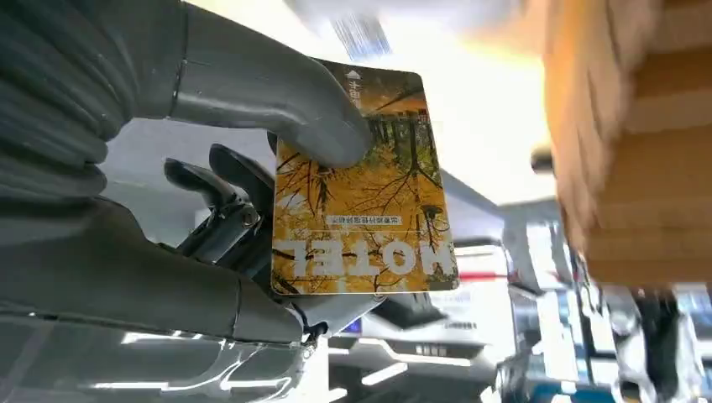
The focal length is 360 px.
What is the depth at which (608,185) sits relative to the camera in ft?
0.467

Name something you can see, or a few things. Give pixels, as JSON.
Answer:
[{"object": "card", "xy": [361, 185]}]

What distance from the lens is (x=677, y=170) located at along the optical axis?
0.448ft

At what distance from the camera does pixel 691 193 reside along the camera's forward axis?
0.446ft

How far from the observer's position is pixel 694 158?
135 millimetres

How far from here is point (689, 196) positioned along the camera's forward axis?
136 mm
